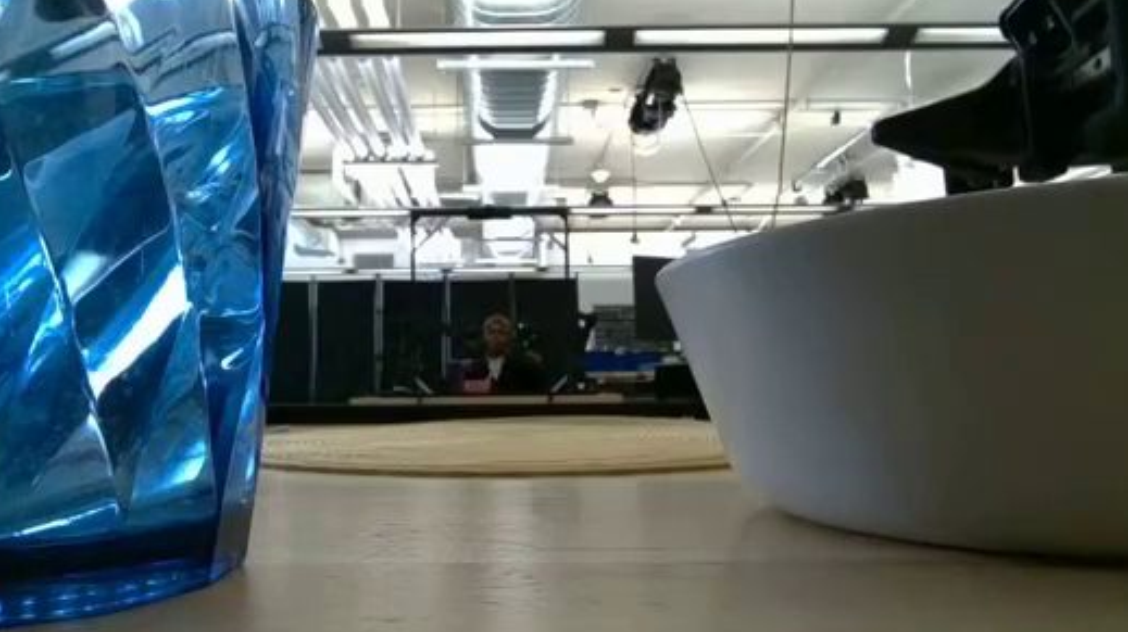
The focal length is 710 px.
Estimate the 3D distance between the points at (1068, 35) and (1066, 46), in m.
0.007
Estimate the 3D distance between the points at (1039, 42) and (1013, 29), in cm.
2.1
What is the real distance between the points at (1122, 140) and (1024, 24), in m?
0.090
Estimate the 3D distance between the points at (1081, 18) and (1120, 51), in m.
0.037
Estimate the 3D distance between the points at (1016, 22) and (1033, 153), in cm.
10.6
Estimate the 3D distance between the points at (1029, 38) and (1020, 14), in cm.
1.5
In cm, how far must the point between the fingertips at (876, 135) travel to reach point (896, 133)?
1.1
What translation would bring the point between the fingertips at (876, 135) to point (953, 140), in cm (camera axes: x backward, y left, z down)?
2.2, -3.1, 0.8
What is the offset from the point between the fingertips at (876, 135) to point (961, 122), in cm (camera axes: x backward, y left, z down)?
2.2, -3.6, -0.2
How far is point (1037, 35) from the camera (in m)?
0.413
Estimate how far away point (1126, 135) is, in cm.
37.9
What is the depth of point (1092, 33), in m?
0.383
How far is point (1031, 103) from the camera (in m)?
0.373
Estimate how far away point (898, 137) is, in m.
0.411
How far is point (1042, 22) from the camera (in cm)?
40.6
